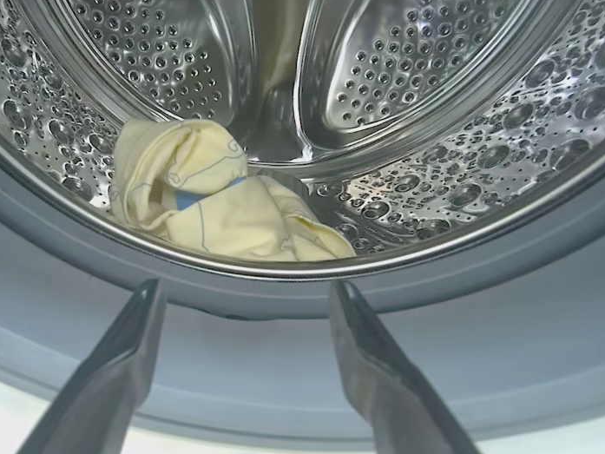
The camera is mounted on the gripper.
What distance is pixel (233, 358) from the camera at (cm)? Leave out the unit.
16.3

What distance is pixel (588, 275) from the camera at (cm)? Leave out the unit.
14.6

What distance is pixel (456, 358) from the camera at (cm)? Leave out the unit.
15.2

